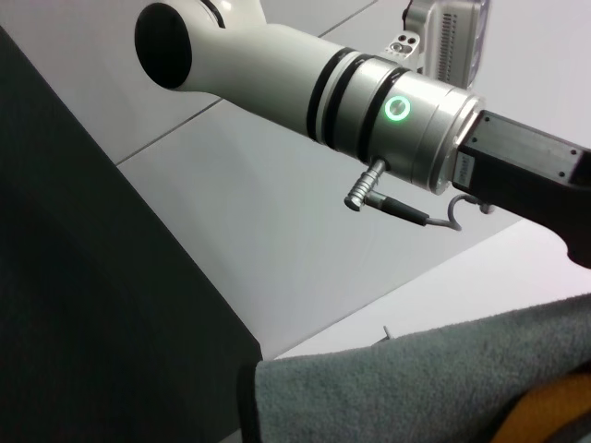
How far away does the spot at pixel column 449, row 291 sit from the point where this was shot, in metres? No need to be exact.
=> Roughly 0.79m.
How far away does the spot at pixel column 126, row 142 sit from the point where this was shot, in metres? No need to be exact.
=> Roughly 0.68m.
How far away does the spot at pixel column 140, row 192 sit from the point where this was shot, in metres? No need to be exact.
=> Roughly 0.71m.
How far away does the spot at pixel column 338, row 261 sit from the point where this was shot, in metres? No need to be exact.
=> Roughly 0.81m.
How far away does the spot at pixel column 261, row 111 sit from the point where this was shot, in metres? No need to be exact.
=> Roughly 0.30m.
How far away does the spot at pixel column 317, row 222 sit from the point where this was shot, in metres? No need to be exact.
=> Roughly 0.78m.
